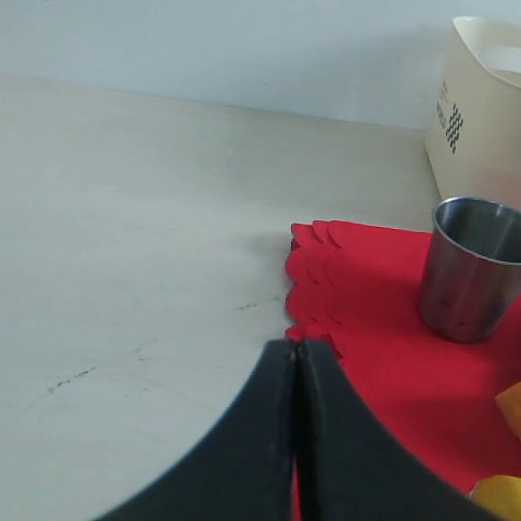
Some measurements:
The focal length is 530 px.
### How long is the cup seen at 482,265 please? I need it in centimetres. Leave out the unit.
9.7

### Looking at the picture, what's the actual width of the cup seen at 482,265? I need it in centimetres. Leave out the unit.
6.5

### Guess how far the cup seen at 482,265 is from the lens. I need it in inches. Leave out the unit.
12.5

